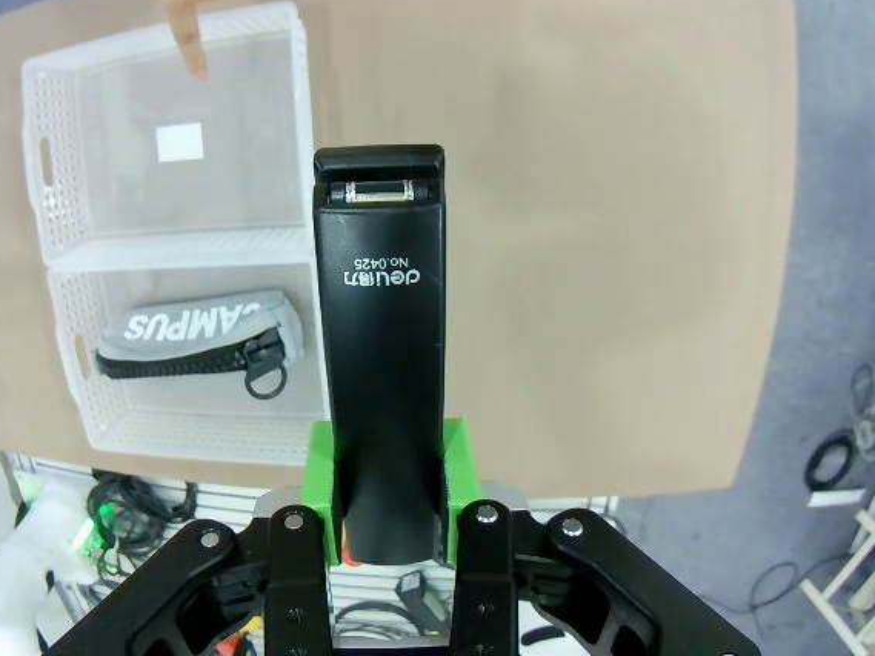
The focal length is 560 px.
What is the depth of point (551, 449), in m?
0.588
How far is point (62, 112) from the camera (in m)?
0.491
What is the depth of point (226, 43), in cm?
47.7
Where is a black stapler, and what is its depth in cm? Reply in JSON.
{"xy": [380, 334], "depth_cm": 11.1}
